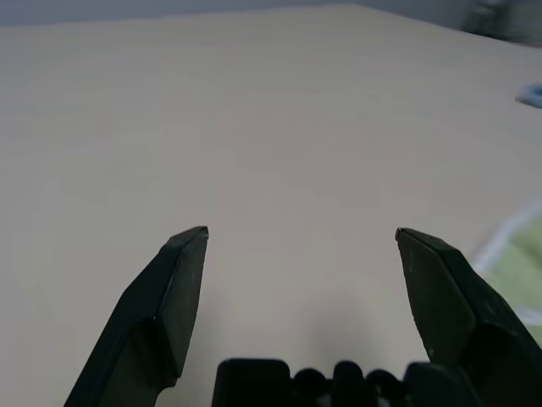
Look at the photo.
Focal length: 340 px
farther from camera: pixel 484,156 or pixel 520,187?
Pixel 484,156
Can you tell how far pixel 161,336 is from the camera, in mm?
Approx. 77 millimeters
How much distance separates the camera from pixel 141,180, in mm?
Approx. 279 millimeters
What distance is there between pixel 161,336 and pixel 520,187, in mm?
Approx. 327 millimeters
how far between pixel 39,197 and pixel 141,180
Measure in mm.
Approx. 77 millimeters
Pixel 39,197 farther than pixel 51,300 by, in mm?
Approx. 70 millimeters
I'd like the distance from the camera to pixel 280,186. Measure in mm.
Approx. 279 millimeters
